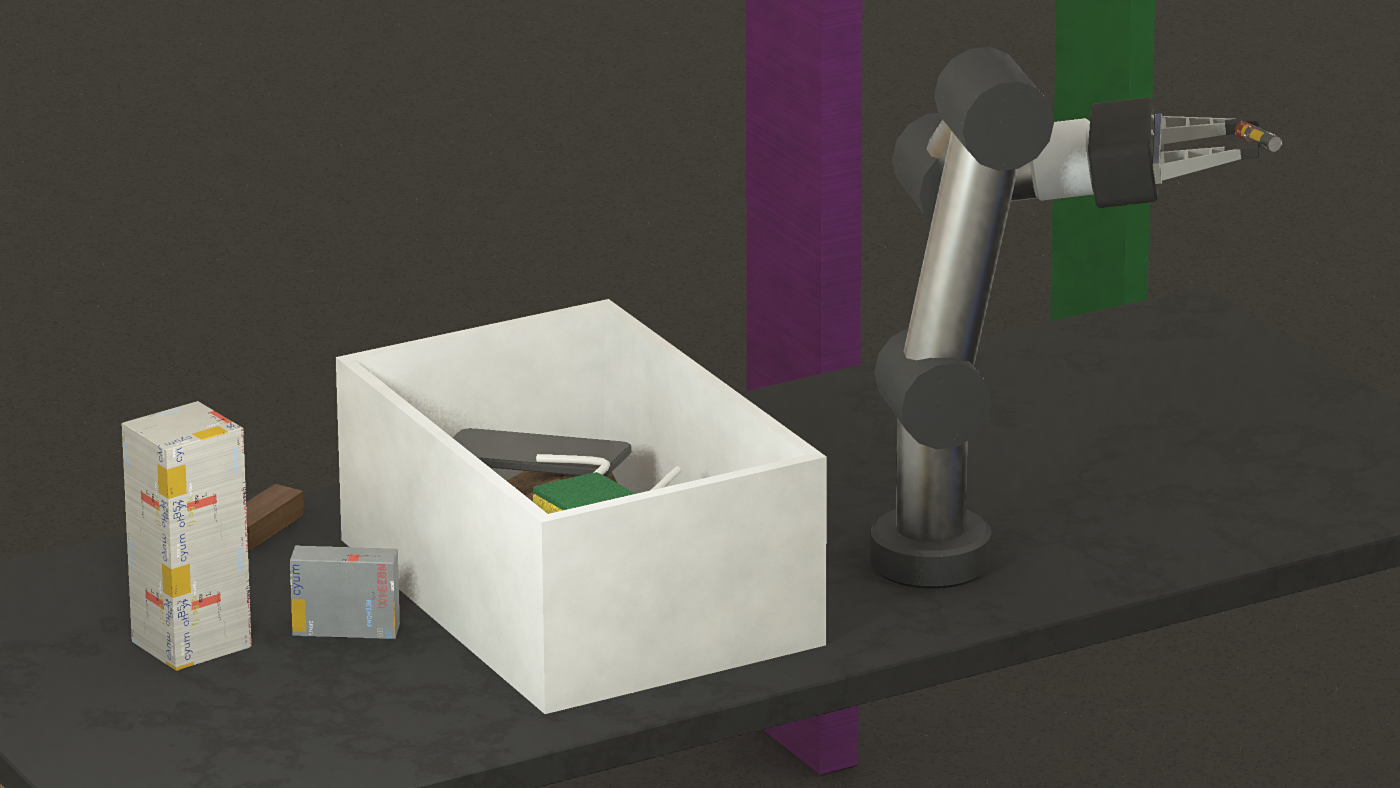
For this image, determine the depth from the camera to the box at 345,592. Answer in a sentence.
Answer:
It's roughly 16.7 feet from the lens.
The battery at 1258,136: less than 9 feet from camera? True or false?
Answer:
false
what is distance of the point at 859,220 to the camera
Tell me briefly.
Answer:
Estimated at 21.5 feet.
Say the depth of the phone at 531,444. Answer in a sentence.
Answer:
I'd estimate 17.1 feet.
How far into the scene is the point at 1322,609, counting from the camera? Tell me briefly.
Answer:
Somewhere near 23.5 feet.
